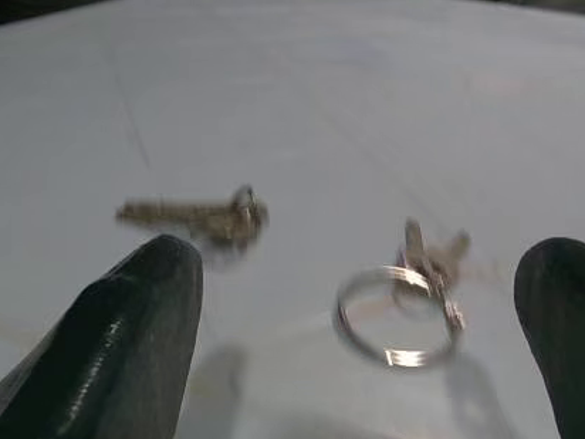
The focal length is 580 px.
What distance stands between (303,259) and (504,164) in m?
0.142

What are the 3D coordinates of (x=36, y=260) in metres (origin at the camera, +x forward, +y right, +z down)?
(0.195, -0.086, 0.014)

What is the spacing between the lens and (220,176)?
0.832ft

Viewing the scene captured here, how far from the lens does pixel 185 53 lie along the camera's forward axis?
0.428 meters

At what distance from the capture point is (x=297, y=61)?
431mm

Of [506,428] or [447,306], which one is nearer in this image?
[506,428]

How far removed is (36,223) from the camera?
0.214 meters

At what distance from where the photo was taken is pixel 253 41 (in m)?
0.474

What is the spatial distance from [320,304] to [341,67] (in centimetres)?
27.8

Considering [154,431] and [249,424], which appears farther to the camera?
[249,424]

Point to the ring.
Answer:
(392,320)

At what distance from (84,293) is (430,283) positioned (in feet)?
0.474

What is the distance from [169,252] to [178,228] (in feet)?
0.408

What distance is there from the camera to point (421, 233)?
0.735ft

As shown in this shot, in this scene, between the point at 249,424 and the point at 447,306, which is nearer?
the point at 249,424

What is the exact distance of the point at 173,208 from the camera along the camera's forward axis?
226 millimetres

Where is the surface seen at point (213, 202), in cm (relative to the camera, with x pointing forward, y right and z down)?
(23.4, -3.2, -0.7)

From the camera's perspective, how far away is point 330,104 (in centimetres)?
35.2
